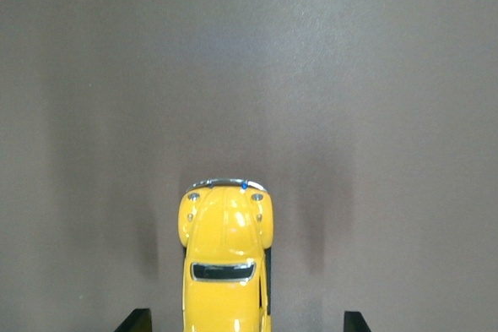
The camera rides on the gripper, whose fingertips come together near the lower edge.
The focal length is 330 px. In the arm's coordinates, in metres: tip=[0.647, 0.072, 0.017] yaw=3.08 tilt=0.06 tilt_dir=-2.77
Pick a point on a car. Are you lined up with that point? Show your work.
Car: at (225, 286)
Going straight down, the gripper lands at: (250, 317)
Offset right in the picture ≈ -0.011 m
Offset up in the picture ≈ 0.022 m
Picture right, in the arm's axes = (cos(yaw), sin(yaw)) = (cos(3.08), sin(3.08)) = (-0.998, 0.062)
Picture up, in the arm's axes = (-sin(yaw), cos(yaw)) = (-0.062, -0.998)
Move = offset right × picture right + offset up × picture up = -0.011 × (-0.998, 0.062) + 0.022 × (-0.062, -0.998) = (0.010, -0.023) m
New position = tip + move = (0.647, 0.072) + (0.010, -0.023) = (0.657, 0.049) m
Distance to move = √(0.010² + (-0.023)²) = 0.025 m
Lined up (within 0.02 m)? 0.025 ≥ 0.02, so no
